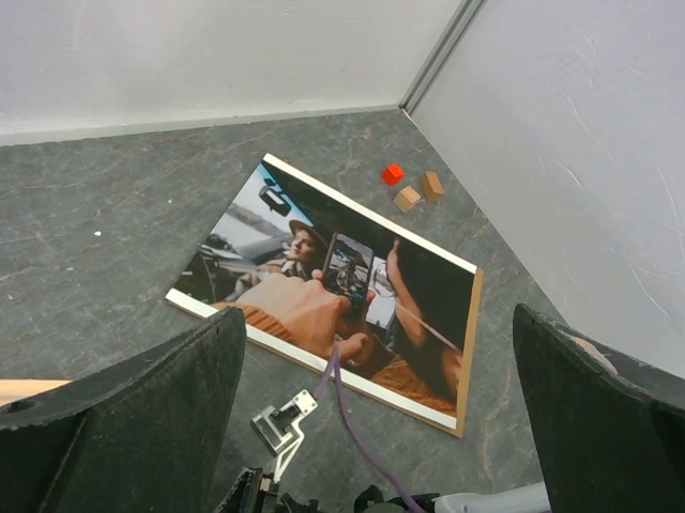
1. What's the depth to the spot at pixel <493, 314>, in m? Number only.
0.745
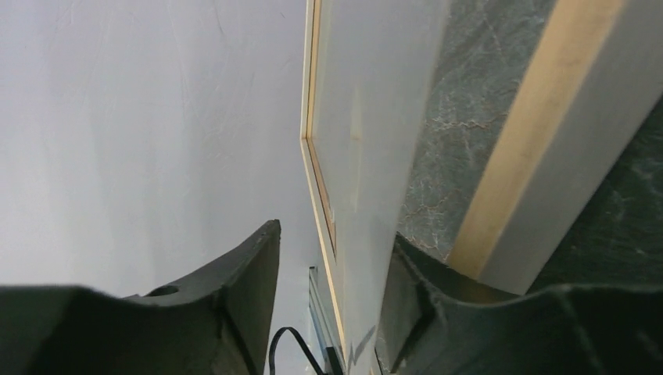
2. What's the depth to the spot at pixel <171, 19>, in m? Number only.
0.514
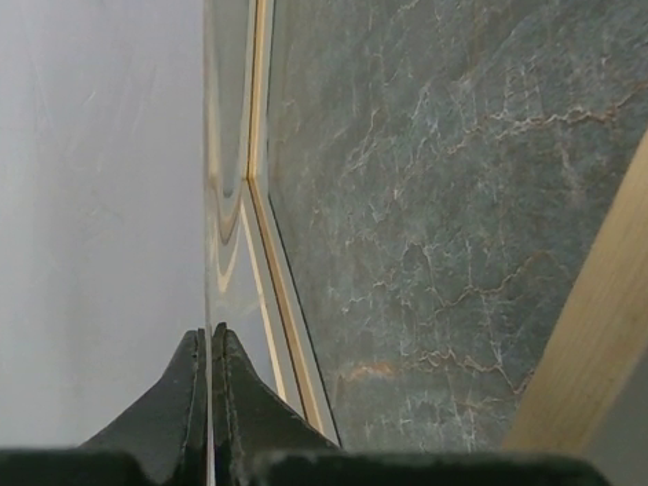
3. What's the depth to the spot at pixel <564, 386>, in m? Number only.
0.092
